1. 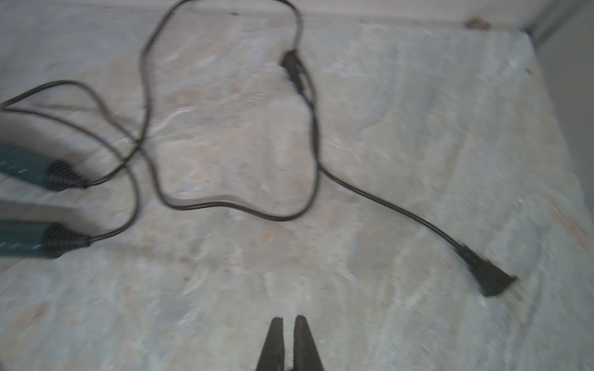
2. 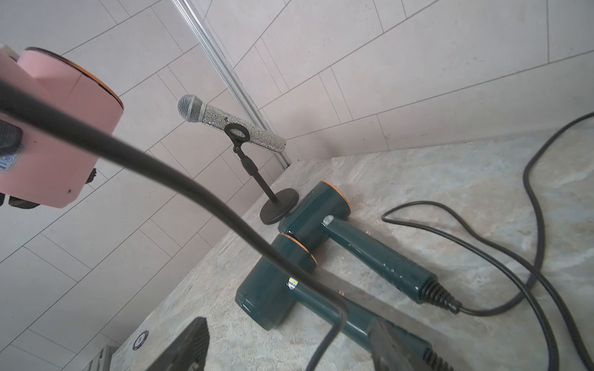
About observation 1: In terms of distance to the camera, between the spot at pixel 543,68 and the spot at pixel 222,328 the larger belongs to the spot at pixel 543,68.
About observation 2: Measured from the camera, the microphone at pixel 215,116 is 46 centimetres away.
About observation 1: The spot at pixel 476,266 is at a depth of 21 centimetres.
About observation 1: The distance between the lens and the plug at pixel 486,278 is 21 centimetres.
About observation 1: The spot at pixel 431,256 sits 22 centimetres from the camera.
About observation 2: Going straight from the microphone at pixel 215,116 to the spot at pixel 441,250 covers 45 centimetres.
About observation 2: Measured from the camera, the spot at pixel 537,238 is 22 centimetres away.
